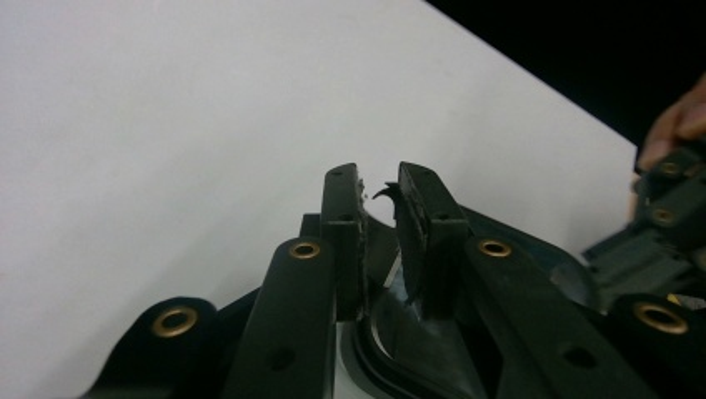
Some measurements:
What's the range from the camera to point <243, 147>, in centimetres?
About 23.7 centimetres

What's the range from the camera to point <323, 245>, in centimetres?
About 7.7 centimetres

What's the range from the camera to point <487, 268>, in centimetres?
About 6.9 centimetres

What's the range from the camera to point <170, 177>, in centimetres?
About 20.8 centimetres

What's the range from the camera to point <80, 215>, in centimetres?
About 18.1 centimetres

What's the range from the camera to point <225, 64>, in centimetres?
About 27.0 centimetres

